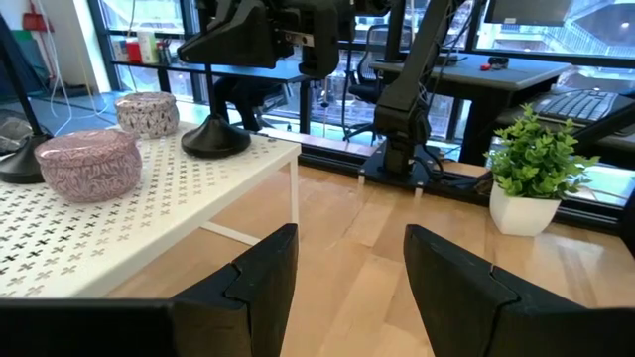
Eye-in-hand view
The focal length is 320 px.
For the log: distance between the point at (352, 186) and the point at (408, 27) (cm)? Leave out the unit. 76.6
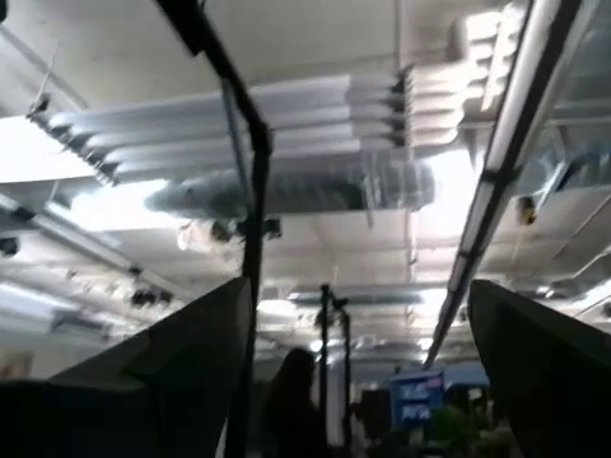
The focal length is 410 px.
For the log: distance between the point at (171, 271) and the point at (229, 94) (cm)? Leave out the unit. 393.4
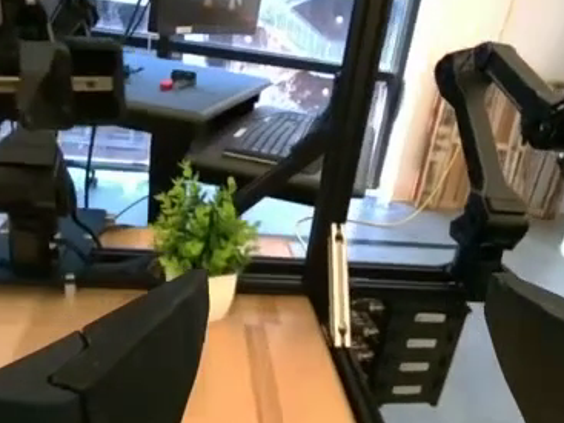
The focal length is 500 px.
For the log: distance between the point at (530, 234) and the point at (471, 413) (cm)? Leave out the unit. 214.1
